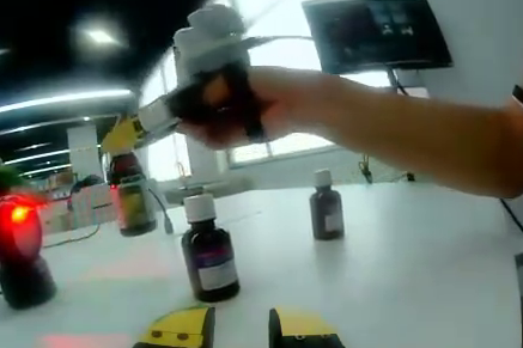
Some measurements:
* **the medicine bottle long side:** 9.9 centimetres
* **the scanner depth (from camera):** 22.1 centimetres
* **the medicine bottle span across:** 4.5 centimetres
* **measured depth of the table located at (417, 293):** 15.9 centimetres
